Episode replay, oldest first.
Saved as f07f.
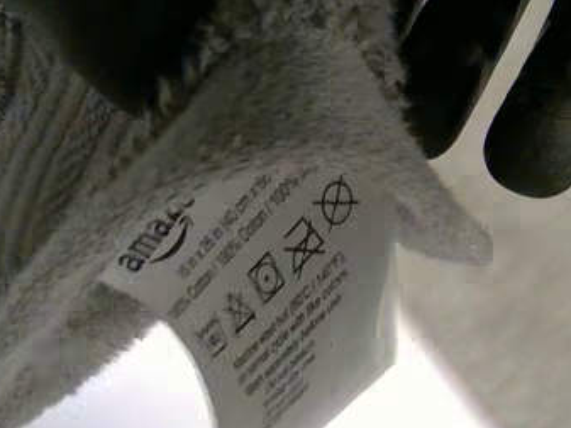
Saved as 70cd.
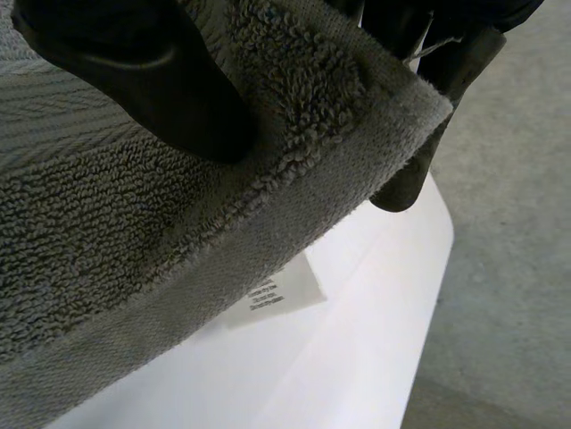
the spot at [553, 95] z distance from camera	47.7 cm.
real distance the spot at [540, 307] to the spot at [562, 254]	12.0 cm.
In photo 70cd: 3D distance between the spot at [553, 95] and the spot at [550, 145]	7.2 cm.
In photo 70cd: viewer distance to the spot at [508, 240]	59.5 cm.
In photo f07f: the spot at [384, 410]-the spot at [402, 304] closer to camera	The spot at [384, 410].
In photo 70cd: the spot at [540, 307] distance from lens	61.9 cm.
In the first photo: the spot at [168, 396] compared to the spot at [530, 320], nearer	The spot at [168, 396].
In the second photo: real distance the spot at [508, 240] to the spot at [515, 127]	19.5 cm.
